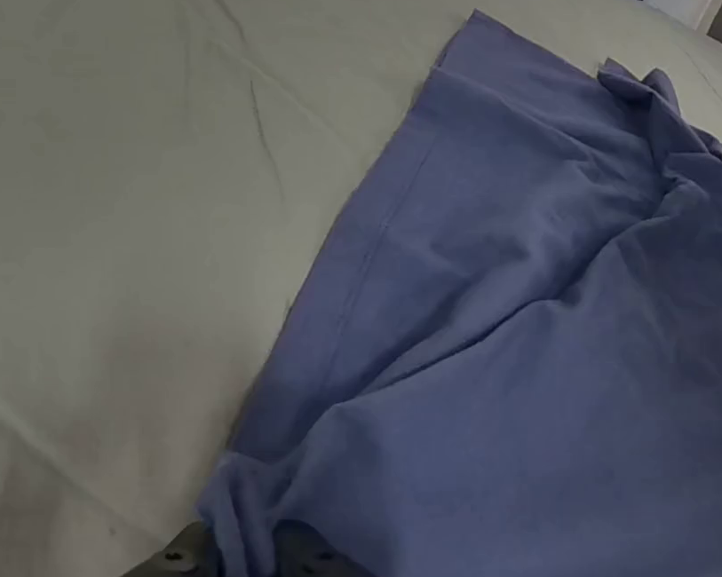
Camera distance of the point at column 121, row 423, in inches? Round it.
5 in
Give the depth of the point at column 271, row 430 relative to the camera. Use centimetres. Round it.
15 cm
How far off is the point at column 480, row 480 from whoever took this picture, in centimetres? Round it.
16 cm
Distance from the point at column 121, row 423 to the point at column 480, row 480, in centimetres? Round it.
12 cm
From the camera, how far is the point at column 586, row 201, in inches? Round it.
11 in
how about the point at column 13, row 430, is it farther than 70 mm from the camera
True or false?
True
